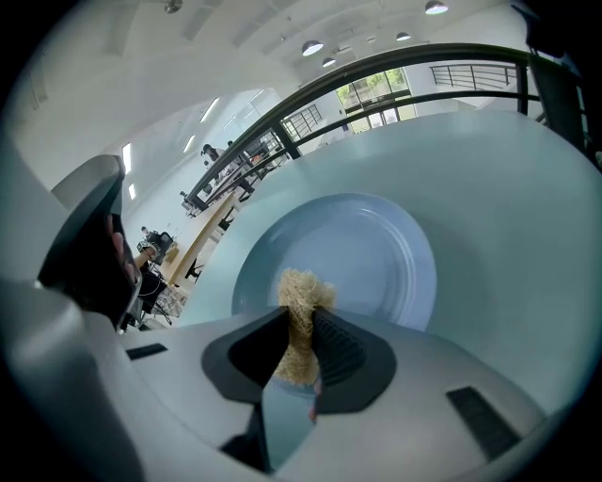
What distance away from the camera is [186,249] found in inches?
29.36

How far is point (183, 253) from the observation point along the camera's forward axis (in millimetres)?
731

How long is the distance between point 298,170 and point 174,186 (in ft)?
19.14

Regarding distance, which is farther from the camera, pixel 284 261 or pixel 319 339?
pixel 284 261

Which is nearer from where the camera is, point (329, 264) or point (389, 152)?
point (329, 264)

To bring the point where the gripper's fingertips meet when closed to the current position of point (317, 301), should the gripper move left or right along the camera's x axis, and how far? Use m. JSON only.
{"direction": "right", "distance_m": 0.020}

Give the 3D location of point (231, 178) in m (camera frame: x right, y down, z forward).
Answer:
(-1.119, -0.914, 2.098)

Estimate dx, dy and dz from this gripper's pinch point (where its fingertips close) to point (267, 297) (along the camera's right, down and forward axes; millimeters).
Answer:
(-41, 40, 88)

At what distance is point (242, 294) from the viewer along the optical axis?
200 millimetres

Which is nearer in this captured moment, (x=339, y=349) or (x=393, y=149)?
(x=339, y=349)

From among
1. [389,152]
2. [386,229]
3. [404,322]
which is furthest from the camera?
[389,152]

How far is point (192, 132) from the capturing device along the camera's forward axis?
3.68m

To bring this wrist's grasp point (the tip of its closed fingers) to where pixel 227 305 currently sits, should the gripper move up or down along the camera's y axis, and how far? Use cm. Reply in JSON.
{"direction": "down", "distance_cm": 8.2}

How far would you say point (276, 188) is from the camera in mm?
478

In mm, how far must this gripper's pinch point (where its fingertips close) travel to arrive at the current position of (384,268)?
100

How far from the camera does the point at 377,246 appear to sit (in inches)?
5.93

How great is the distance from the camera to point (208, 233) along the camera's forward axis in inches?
33.39

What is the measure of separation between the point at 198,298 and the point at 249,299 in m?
0.23

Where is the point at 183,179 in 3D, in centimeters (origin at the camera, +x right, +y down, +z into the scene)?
(-432.1, -203.5, 417.0)

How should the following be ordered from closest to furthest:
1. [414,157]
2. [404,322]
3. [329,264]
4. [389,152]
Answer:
[404,322]
[329,264]
[414,157]
[389,152]

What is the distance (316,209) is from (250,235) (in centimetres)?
20.4

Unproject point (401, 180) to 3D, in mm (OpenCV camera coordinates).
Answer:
(169, -89, 196)

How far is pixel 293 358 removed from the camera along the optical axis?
95 millimetres

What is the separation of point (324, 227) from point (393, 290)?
0.428 feet

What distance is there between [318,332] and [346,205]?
6.47 inches

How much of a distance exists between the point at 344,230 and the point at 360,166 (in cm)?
19.1

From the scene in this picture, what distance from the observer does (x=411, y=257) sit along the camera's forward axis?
112mm
